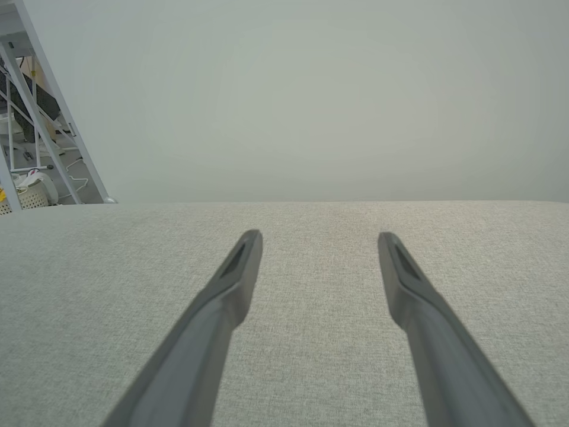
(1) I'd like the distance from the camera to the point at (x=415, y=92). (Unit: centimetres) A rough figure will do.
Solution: Estimated at 46 cm.
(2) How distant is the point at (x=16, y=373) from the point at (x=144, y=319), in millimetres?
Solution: Somewhere around 98 mm.
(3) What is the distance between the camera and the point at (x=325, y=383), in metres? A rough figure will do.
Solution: Roughly 0.19 m.
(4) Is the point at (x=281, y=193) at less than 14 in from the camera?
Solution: no
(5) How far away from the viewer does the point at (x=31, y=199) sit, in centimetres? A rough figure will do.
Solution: Around 123 cm.
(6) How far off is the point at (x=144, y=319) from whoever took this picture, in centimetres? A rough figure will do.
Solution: The point at (x=144, y=319) sits about 26 cm away.
